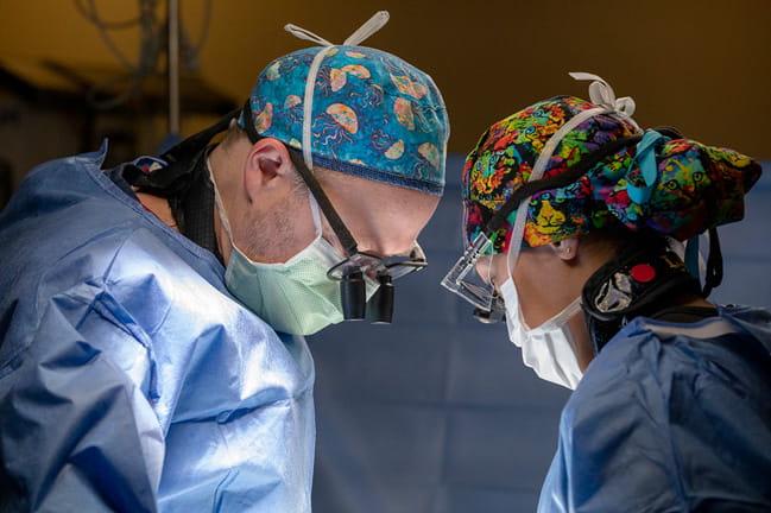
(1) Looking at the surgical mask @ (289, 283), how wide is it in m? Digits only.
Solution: 0.16
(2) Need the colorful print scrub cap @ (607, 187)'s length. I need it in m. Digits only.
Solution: 0.28
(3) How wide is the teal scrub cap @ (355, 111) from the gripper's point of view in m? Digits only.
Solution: 0.21
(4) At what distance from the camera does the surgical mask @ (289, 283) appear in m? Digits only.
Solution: 1.26
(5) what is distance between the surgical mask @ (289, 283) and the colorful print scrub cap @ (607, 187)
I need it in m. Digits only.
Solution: 0.34
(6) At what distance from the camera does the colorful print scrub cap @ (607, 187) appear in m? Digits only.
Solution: 1.17
